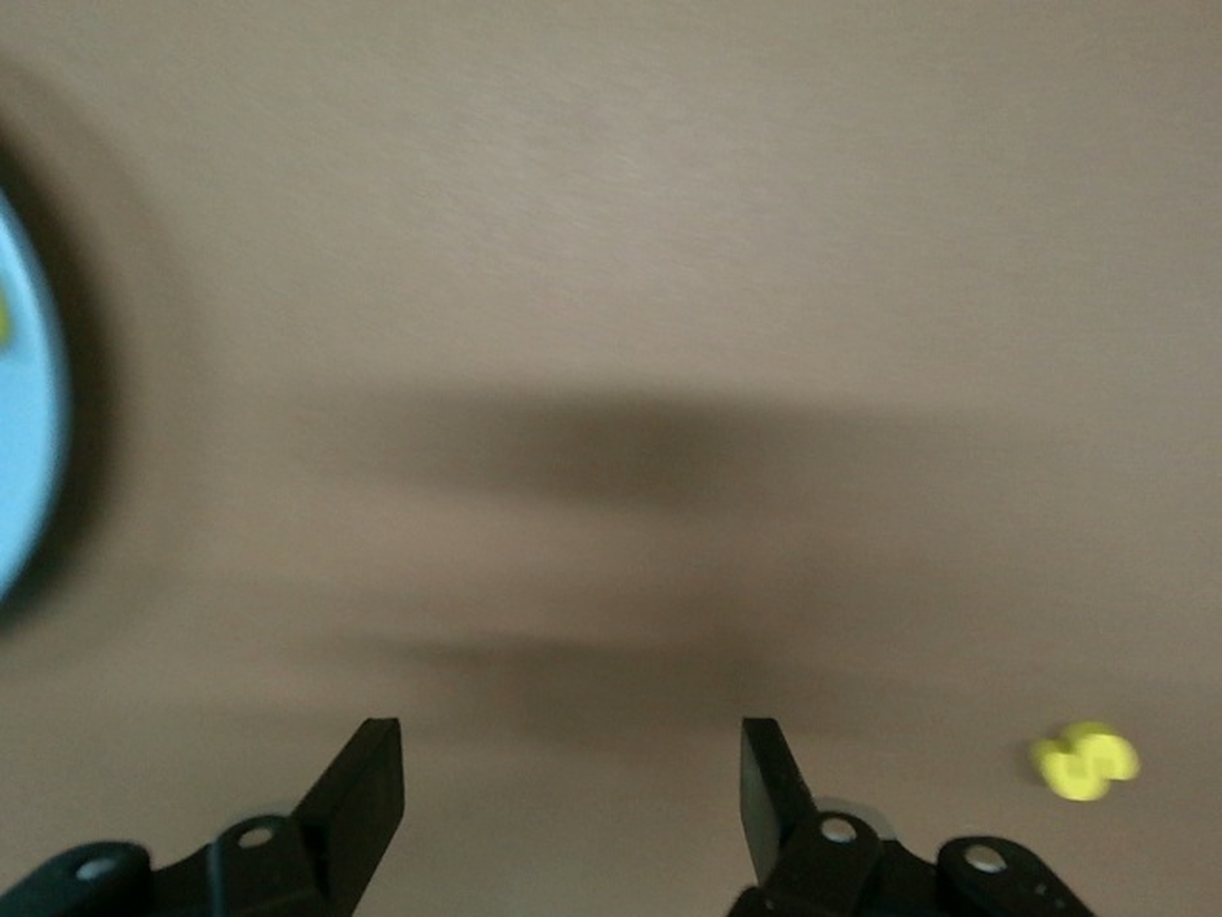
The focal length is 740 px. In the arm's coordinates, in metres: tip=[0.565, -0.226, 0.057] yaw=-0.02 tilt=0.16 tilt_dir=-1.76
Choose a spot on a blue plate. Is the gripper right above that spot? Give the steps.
Blue plate: pixel (31, 342)
Where the gripper would land: (588, 619)
Error right in the image ≈ -0.142 m
Error up in the image ≈ 0.088 m
Image right, in the arm's axes = (cos(yaw), sin(yaw)) = (cos(-0.02), sin(-0.02)) = (1.000, -0.020)
Image up, in the arm's axes = (-sin(yaw), cos(yaw)) = (0.020, 1.000)
Move = error right * image right + error up * image up = -0.142 * (1.000, -0.020) + 0.088 * (0.020, 1.000) = (-0.140, 0.091) m
Target = tip + move = (0.565, -0.226) + (-0.140, 0.091) = (0.425, -0.135) m
Distance to move = sqrt((-0.140)^2 + 0.091^2) = 0.167 m
Lined up (within 0.02 m)? 0.167 >= 0.02, so no
